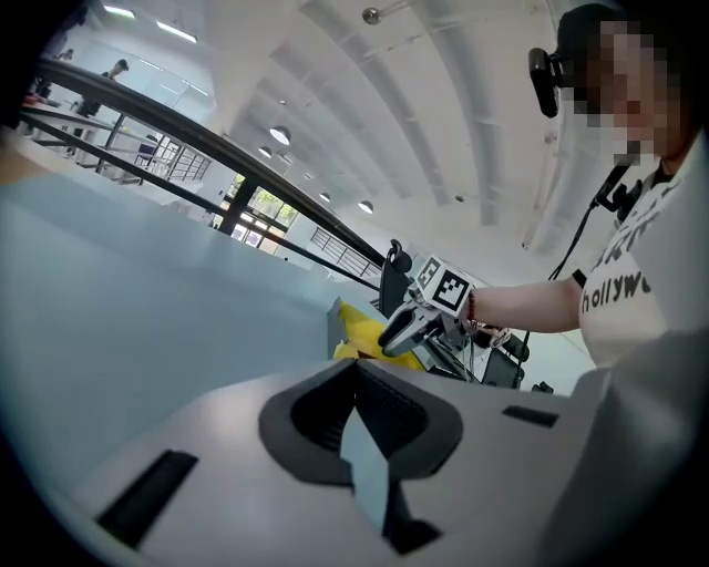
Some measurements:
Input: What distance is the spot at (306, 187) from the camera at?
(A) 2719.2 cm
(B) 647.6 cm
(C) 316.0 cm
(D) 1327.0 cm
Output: B
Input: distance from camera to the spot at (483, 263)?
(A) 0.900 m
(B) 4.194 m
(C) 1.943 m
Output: B
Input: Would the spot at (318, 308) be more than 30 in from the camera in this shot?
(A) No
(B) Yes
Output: A
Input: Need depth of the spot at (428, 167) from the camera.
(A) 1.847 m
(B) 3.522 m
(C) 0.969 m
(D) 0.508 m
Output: B
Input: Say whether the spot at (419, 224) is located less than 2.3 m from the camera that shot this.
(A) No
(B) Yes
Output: A
